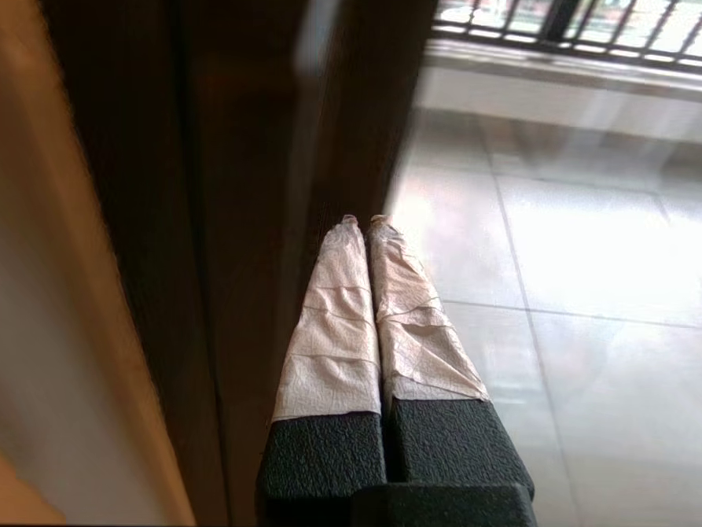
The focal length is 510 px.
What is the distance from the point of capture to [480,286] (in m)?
1.487

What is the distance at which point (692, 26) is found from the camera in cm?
181.0

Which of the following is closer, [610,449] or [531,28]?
[610,449]

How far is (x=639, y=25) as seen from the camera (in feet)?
5.927

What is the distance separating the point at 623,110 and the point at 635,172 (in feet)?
0.735

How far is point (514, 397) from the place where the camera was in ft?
4.188

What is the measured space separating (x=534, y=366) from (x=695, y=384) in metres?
0.431

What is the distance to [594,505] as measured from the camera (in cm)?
114.2

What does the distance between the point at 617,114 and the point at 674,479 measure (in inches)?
48.16

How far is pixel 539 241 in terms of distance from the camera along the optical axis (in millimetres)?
1634

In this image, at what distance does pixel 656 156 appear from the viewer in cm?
196.7

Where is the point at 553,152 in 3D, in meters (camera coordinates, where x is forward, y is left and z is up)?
(1.910, -0.725, 0.402)

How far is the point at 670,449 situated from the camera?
1256 mm

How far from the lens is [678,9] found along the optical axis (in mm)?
1771

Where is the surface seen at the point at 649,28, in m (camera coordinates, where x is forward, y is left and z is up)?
(1.811, -1.011, 0.798)

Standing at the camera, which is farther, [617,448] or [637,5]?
[637,5]

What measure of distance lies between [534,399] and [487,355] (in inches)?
5.96

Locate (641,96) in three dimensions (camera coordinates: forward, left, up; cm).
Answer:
(182.2, -99.0, 57.2)

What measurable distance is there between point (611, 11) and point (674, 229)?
755 mm

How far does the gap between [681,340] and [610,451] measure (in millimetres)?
453
